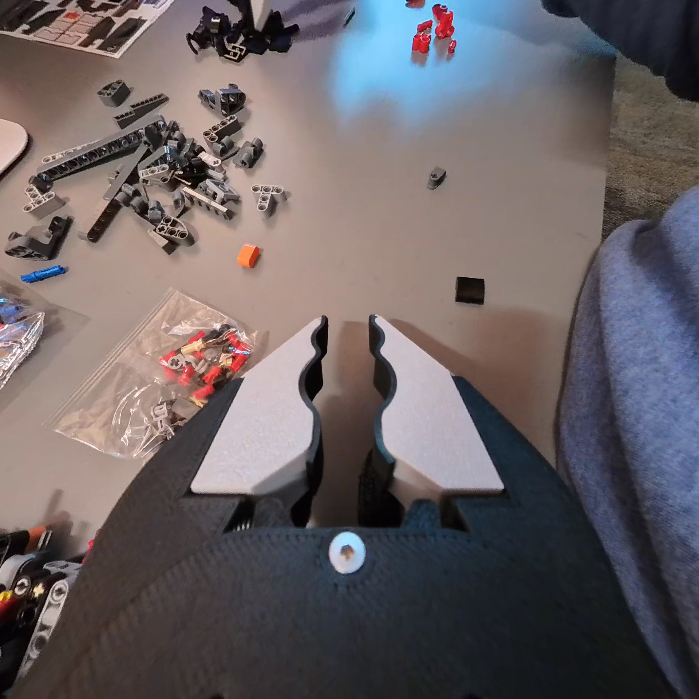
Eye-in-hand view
Say whether the surface at 120,386 is located less than 8.2 in from the camera that shot this.
yes
The black square tile at 469,289 is how far from the camera? Report lengths in inches. Answer in a sentence.
The z-distance from the camera to the black square tile at 469,289 is 7.0 in.
what depth is the orange brick at 248,255 at
Report lengths in inches. Answer in a sentence.
From the lens, the orange brick at 248,255 is about 7.4 in away.
Compute the depth of the surface at 256,449 in camera coordinates. Report lengths in inches. Answer in a sentence.
The surface at 256,449 appears at a camera distance of 2.8 in.
How far into the scene is the surface at 26,603, counting from the camera? Report lengths in inches. Answer in a sentence.
From the lens, the surface at 26,603 is about 4.5 in away.
What distance is the surface at 87,331 from the camera at? Report lengths in inches. Answer in a sentence.
In camera coordinates, the surface at 87,331 has a depth of 7.1 in.
What's the straight distance from the orange brick at 248,255 over to the black square tile at 469,289? Report lengths in inches. Answer in a sentence.
The real-world distance between the orange brick at 248,255 and the black square tile at 469,289 is approximately 5.5 in.
